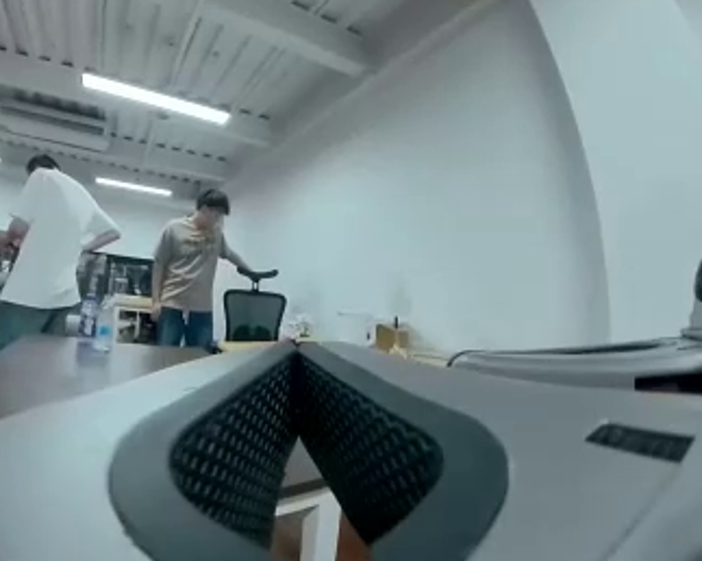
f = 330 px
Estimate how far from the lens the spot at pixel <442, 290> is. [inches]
76.2 inches
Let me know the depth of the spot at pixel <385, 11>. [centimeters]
194.2 centimeters
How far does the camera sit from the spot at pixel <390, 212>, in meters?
2.251 meters
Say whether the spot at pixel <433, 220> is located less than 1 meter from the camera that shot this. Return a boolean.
false
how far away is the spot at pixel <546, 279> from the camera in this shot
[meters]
1.490 meters
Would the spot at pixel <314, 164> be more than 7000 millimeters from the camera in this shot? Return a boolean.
false
